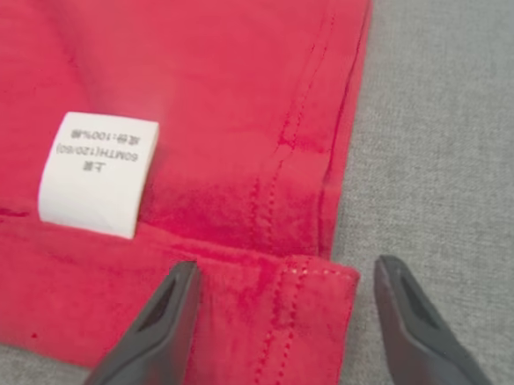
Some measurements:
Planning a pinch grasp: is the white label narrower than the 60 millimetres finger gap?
Yep

